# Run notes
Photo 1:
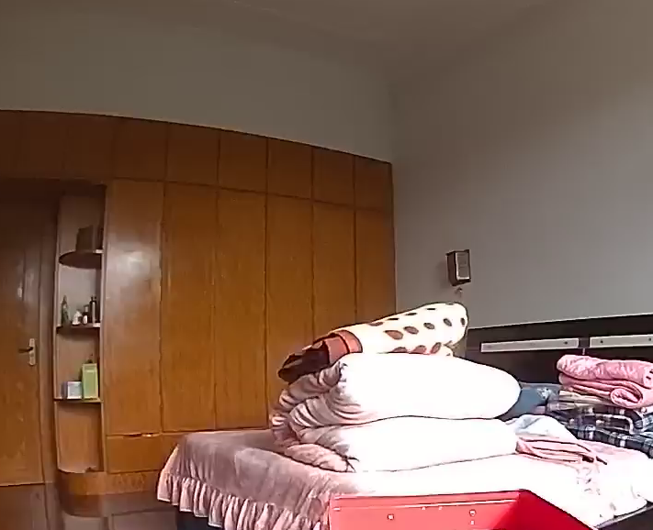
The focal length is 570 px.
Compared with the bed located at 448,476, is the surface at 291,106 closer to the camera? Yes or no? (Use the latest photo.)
No
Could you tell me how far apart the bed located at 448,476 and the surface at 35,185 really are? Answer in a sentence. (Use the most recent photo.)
My estimate is 3.33 metres.
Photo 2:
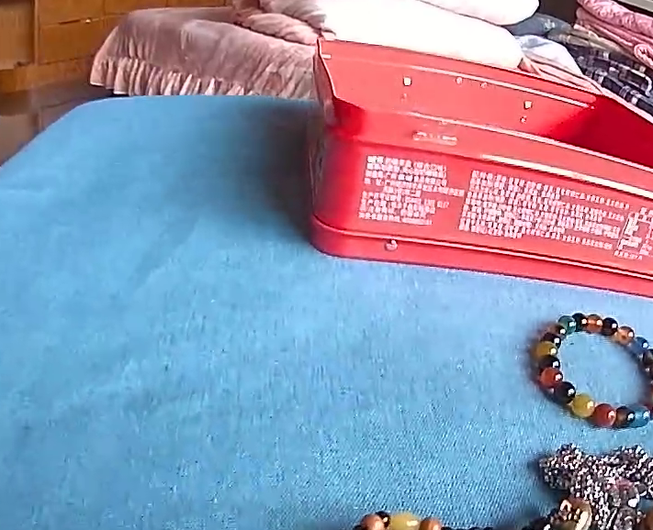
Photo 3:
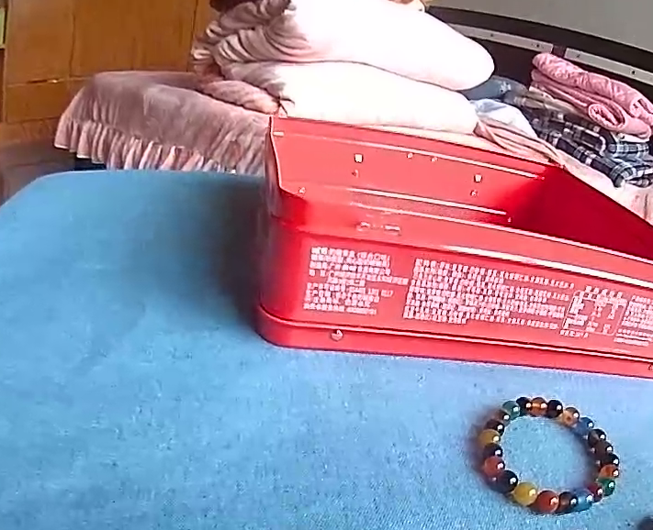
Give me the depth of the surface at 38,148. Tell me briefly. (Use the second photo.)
Maybe 0.35 metres.
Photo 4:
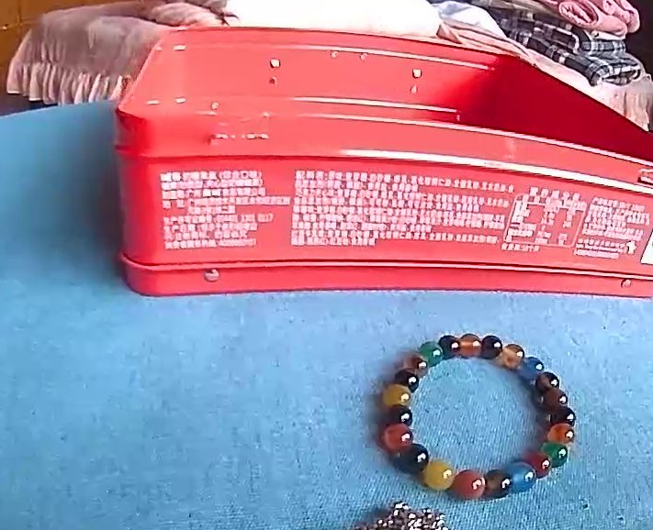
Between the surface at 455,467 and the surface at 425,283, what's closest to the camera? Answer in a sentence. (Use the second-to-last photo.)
It looks like the surface at 455,467 is nearer.
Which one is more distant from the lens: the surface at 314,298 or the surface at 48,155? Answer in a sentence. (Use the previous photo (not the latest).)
My answer is the surface at 48,155.
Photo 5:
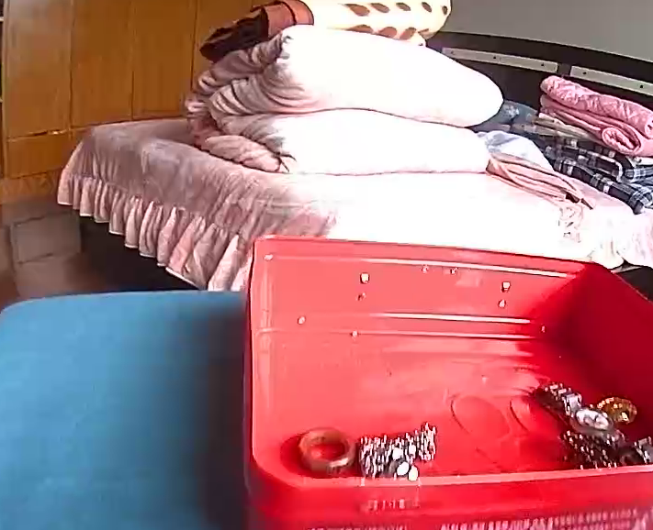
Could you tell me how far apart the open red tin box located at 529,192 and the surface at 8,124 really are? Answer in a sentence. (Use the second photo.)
It's about 2.84 metres.
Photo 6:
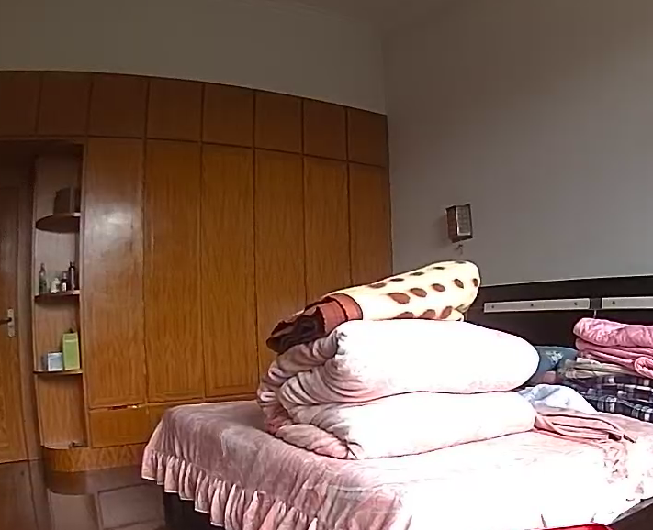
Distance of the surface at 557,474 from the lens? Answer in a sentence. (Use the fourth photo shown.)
It's roughly 0.14 metres from the lens.
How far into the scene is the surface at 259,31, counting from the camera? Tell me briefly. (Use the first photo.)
About 4.18 metres from the camera.
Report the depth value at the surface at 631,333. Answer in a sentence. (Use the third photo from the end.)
I'd estimate 0.21 metres.
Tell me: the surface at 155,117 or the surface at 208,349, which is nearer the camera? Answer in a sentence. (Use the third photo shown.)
That would be the surface at 208,349.
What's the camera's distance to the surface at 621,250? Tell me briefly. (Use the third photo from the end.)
About 0.22 metres.
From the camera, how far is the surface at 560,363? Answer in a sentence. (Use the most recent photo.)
The depth is 2.46 metres.
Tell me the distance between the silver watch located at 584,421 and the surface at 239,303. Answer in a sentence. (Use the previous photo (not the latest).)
The distance is about 0.25 metres.
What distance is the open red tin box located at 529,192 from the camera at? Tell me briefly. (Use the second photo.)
Maybe 0.23 metres.
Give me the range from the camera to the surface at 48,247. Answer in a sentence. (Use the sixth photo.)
It's roughly 3.37 metres from the lens.
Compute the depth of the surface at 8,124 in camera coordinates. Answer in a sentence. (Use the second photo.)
The camera is 2.43 metres from the surface at 8,124.
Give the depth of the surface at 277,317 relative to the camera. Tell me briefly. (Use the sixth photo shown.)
About 3.81 metres from the camera.
